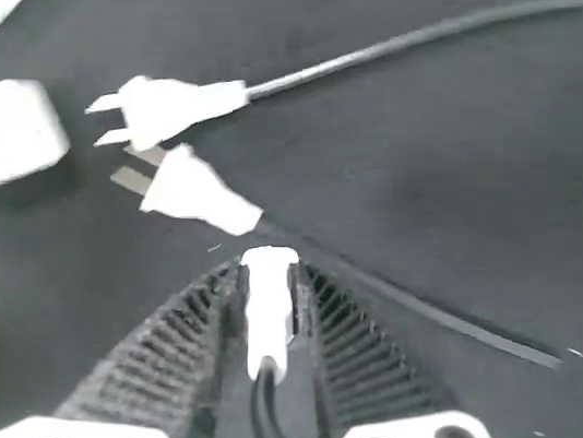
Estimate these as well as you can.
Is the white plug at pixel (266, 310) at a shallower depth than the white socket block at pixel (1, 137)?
Yes.

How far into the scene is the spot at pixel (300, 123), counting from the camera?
I'd say 7.2 in.

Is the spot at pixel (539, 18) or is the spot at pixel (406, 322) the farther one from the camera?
Looks like the spot at pixel (406, 322).

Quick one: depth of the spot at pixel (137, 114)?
I'd estimate 7.2 in.

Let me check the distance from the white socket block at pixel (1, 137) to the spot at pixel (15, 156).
About 0.3 in.

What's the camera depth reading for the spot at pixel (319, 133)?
It's roughly 7.2 in from the lens.

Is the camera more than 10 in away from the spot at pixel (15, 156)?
No.

